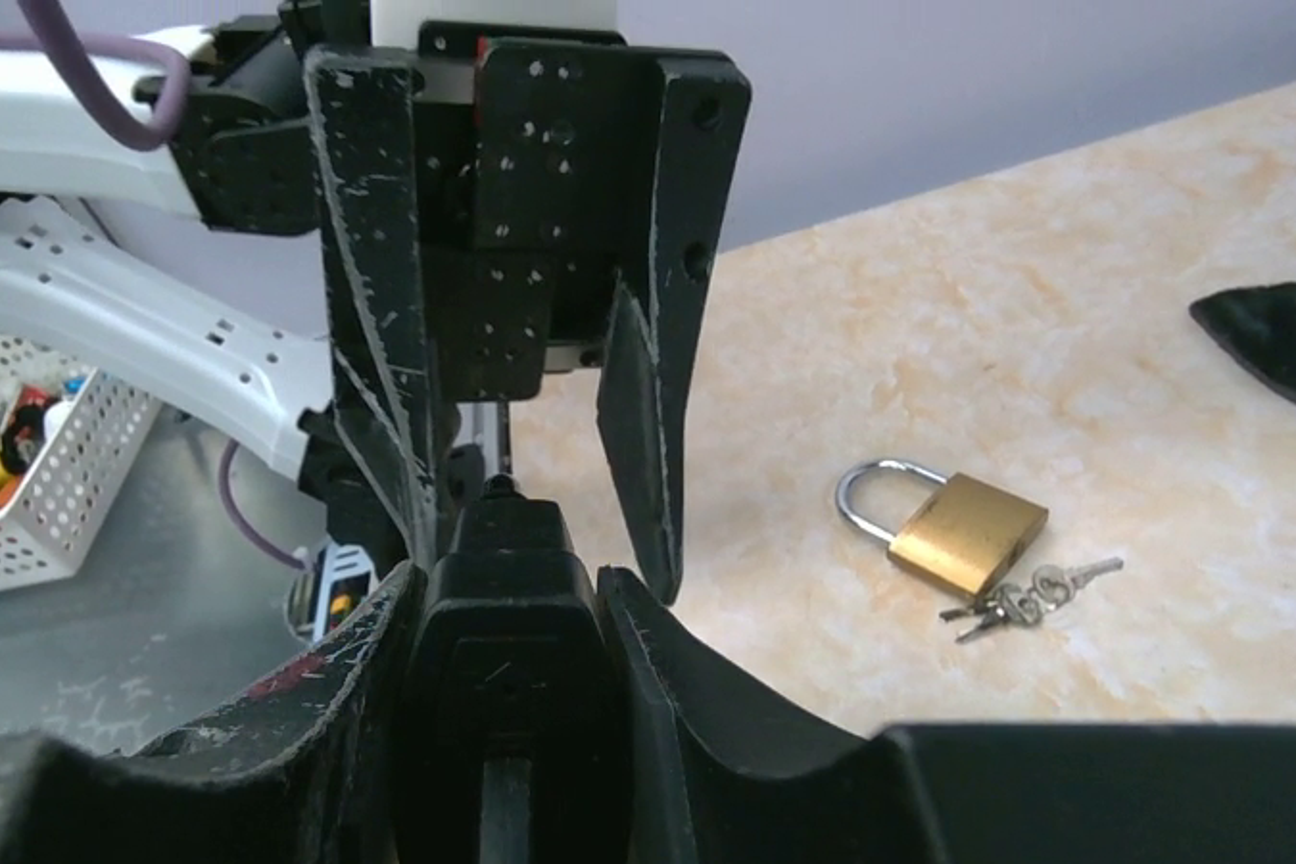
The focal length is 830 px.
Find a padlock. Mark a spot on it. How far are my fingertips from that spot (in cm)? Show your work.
Where the fingertips would meet: pixel (523, 581), depth ≈ 14.9 cm
Padlock: pixel (966, 536), depth ≈ 42.3 cm
Ahead = object depth - fingertip depth = 42.3 - 14.9 = 27.4 cm
Right of the fingertips ≈ 21.9 cm
Down from the fingertips ≈ 1.5 cm
Distance = √(ahead² + right² + down²) = √(27.4² + 21.9² + 1.5²) = 35.1 cm
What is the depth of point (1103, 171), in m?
0.611
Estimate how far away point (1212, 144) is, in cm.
59.3
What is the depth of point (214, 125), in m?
0.297
